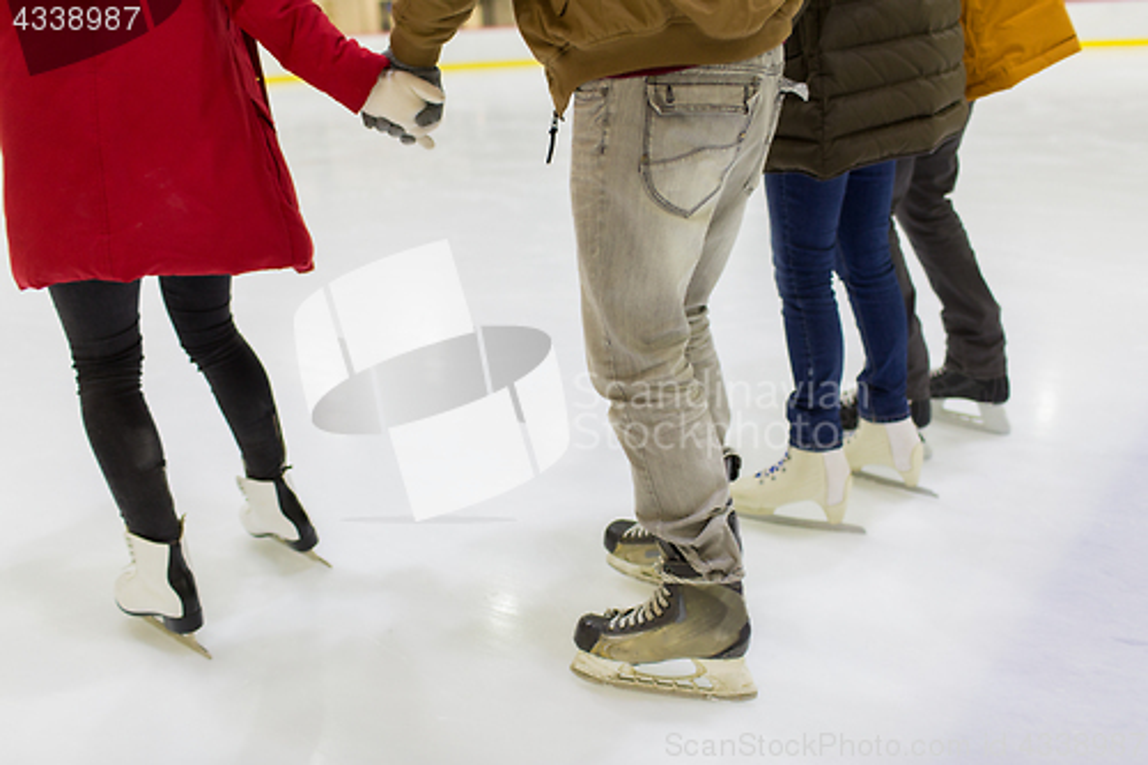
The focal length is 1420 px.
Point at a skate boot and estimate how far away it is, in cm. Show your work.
Location: (671, 639)
Edges: (579, 646), (749, 632)
Span in pixels = sqrt((749 - 579)^2 + (646 - 632)^2) = 171 px
Actual span ≈ 28.1 cm
Distance = focal length * actual span / span in pixels = 1420 * 28.1 / 171 = 233.3 cm
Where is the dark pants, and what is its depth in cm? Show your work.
Location: (944, 272)
Edges: (921, 157), (965, 373)
Span in pixels = sqrt((965 - 921)^2 + (373 - 157)^2) = 220 px
Actual span ≈ 49.3 cm
Distance = focal length * actual span / span in pixels = 1420 * 49.3 / 220 = 318.2 cm
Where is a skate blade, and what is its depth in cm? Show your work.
Location: (671, 676)
Edges: (570, 667), (756, 688)
Span in pixels = sqrt((756 - 570)^2 + (688 - 667)^2) = 187 px
Actual span ≈ 30.8 cm
Distance = focal length * actual span / span in pixels = 1420 * 30.8 / 187 = 233.9 cm
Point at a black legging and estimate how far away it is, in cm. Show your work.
Location: (127, 405)
Edges: (127, 283), (177, 538)
Span in pixels = sqrt((177 - 127)^2 + (538 - 283)^2) = 260 px
Actual span ≈ 43.8 cm
Distance = focal length * actual span / span in pixels = 1420 * 43.8 / 260 = 239.2 cm
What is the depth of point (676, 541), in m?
2.27
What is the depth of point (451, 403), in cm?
343.3
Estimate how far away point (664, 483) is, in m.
2.26
